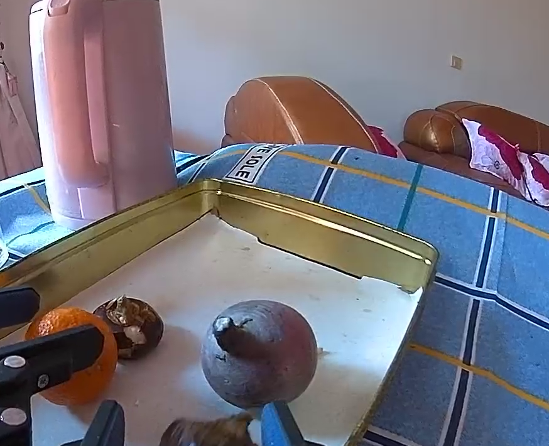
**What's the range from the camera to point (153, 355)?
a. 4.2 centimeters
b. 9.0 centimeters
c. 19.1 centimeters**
c

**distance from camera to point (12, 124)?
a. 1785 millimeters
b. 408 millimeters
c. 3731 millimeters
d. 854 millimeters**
a

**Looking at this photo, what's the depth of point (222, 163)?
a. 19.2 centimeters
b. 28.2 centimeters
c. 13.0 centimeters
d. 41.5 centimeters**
d

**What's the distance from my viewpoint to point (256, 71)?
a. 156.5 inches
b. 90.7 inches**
b

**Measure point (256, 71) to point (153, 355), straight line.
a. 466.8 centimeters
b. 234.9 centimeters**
b

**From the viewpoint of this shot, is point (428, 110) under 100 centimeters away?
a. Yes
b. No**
b

